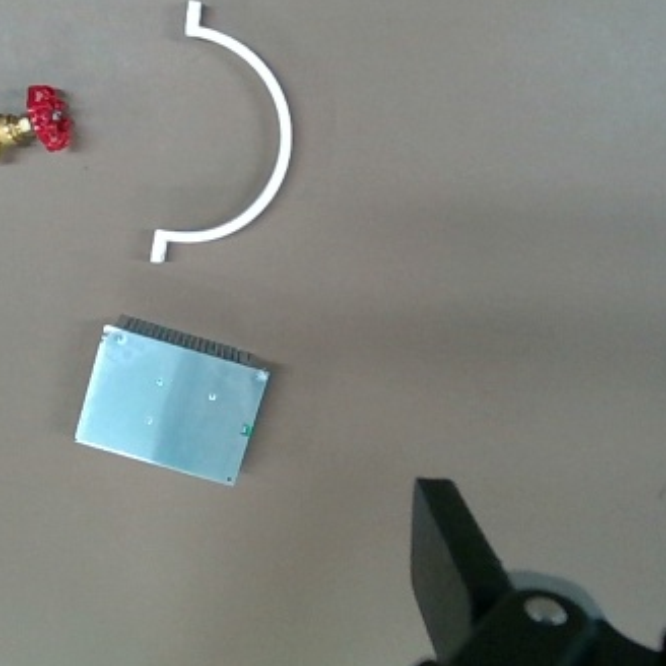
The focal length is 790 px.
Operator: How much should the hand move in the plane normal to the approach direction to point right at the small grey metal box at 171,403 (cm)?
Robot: Left 3.5 cm / down 11.4 cm.
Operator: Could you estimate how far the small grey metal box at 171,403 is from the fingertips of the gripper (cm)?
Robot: 44.9 cm.
